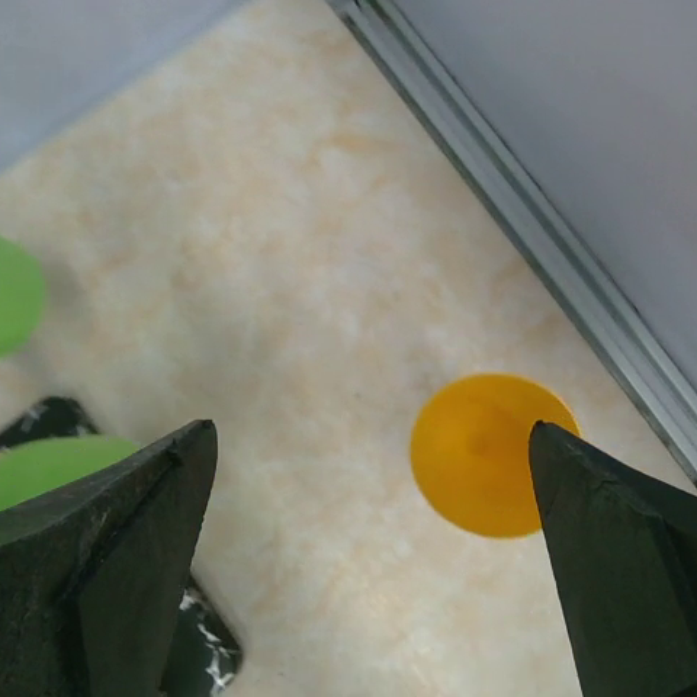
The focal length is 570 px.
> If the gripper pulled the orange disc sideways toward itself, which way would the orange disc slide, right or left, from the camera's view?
Left.
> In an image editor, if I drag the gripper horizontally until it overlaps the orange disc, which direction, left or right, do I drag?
Right.
